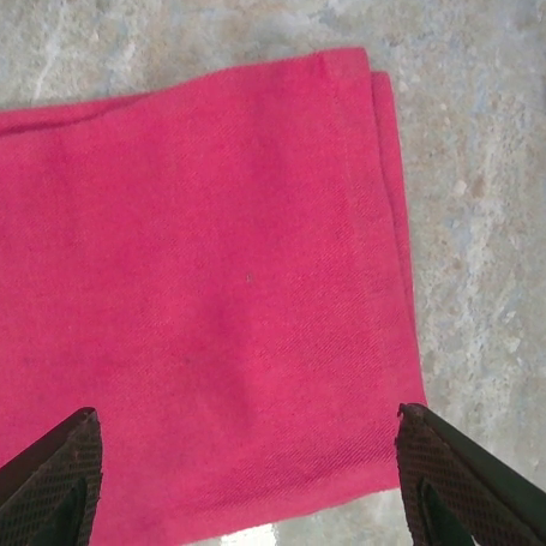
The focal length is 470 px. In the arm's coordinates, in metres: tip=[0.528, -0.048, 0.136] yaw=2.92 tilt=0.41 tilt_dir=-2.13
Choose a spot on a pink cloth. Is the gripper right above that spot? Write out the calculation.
Pink cloth: at (179, 261)
Going straight down, the gripper lands at: (209, 316)
Gap right in the picture ≈ -0.013 m
Gap up in the picture ≈ 0.026 m
Picture right, in the arm's axes = (cos(yaw), sin(yaw)) = (cos(2.92), sin(2.92)) = (-0.976, 0.220)
Picture up, in the arm's axes = (-sin(yaw), cos(yaw)) = (-0.220, -0.976)
Move = gap right · picture right + gap up · picture up = -0.013 · (-0.976, 0.220) + 0.026 · (-0.220, -0.976) = (0.007, -0.028) m
Target = tip + move = (0.528, -0.048) + (0.007, -0.028) = (0.535, -0.076) m
Length of the move = √(0.007² + (-0.028)²) = 0.029 m
Lined up (within 0.02 m)? 0.029 ≥ 0.02, so no
